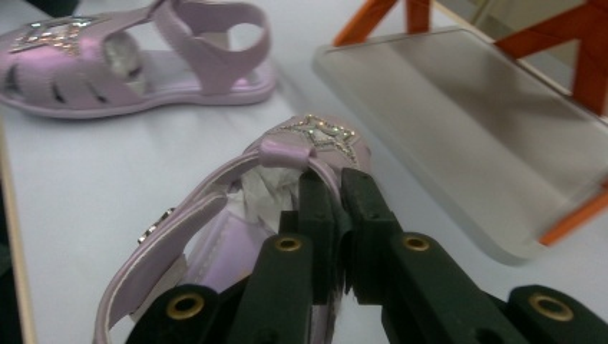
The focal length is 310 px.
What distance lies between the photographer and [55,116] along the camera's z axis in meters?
0.187

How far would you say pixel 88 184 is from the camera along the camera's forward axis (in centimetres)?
17.6

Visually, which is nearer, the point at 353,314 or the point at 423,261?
the point at 423,261

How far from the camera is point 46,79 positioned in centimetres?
17.3

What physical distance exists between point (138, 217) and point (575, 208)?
302mm

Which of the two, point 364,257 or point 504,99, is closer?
point 364,257

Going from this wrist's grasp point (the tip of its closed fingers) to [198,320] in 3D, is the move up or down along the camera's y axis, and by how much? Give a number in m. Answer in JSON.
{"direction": "down", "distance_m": 0.020}

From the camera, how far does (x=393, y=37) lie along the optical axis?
1.121 ft

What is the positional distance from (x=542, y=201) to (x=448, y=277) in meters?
0.230

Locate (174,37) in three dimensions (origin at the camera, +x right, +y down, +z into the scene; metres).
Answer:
(-0.074, -0.077, 0.177)

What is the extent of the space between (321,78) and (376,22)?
3.47 inches

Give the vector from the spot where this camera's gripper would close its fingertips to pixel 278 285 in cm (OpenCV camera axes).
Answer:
(-1.3, 1.5, -5.4)

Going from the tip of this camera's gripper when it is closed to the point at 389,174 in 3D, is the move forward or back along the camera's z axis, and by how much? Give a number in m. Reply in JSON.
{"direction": "forward", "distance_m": 0.116}

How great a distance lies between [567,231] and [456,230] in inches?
2.54

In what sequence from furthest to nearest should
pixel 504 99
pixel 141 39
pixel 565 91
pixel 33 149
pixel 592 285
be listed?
1. pixel 565 91
2. pixel 504 99
3. pixel 141 39
4. pixel 592 285
5. pixel 33 149

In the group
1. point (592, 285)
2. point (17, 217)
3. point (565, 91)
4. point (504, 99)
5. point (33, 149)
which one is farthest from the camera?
point (565, 91)

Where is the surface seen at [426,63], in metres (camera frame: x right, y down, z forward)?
(0.129, -0.114, 0.327)

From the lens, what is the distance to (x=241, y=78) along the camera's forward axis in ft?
0.704

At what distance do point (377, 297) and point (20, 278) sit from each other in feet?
0.532

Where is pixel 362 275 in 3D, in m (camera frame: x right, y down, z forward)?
(0.015, 0.026, 0.079)

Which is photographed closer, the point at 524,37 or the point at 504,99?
the point at 504,99

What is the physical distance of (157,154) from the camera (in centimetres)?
19.8

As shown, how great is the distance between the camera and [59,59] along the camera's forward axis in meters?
0.173

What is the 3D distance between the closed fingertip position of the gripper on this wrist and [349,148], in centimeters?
4.2

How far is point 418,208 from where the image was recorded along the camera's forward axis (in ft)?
0.706

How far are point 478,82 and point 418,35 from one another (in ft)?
0.293

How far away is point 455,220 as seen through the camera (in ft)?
0.699
